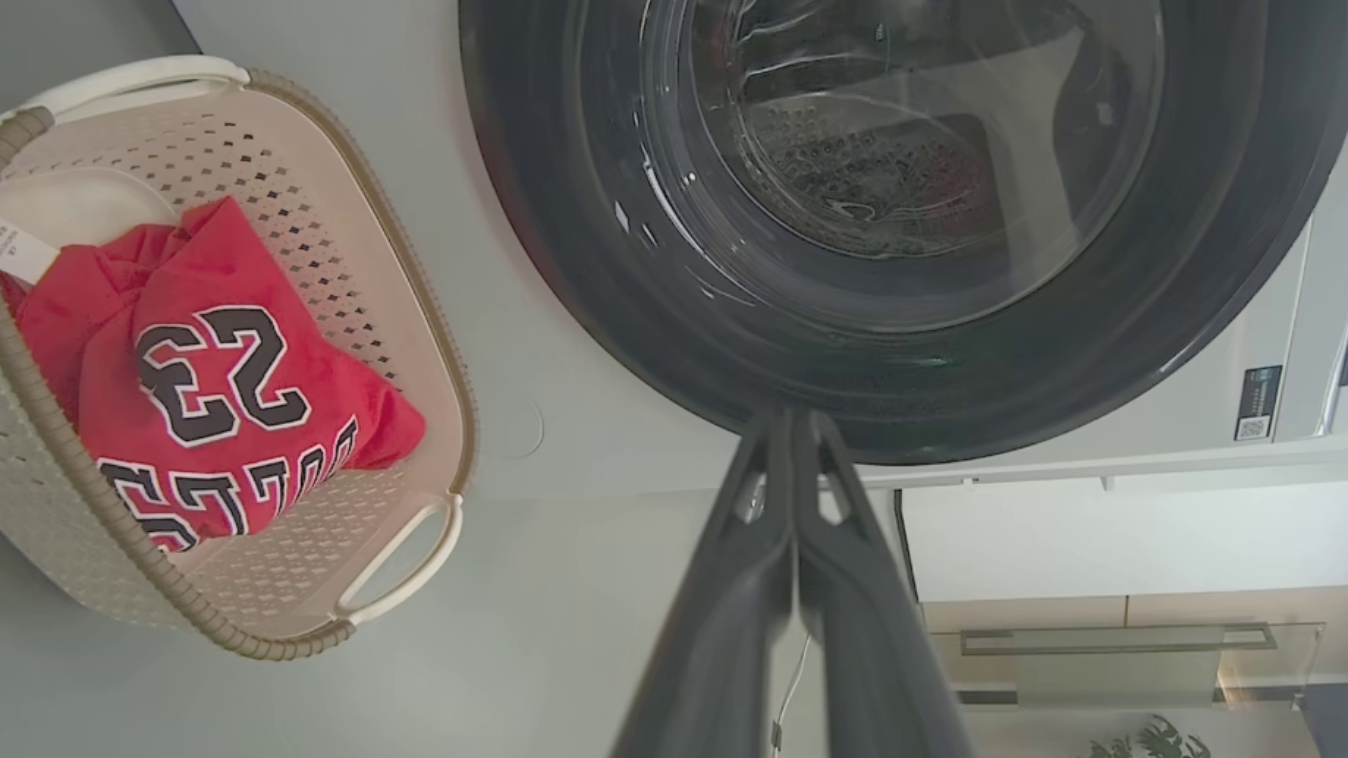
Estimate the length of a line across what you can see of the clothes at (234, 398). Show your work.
Physical size ~ 18.4 cm
Endpoints: (139, 226), (293, 505)
Apparent size = sqrt((293 - 139)**2 + (505 - 226)**2) = 319 px
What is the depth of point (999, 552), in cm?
361.1
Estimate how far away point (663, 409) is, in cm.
54.2
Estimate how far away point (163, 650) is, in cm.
42.7
